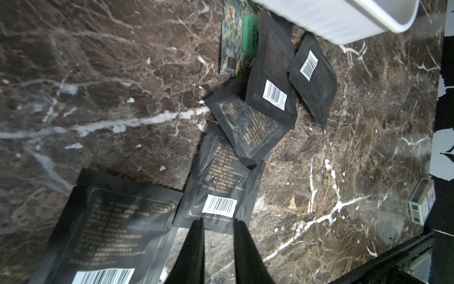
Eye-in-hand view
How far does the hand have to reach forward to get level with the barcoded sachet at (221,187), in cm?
5.3 centimeters
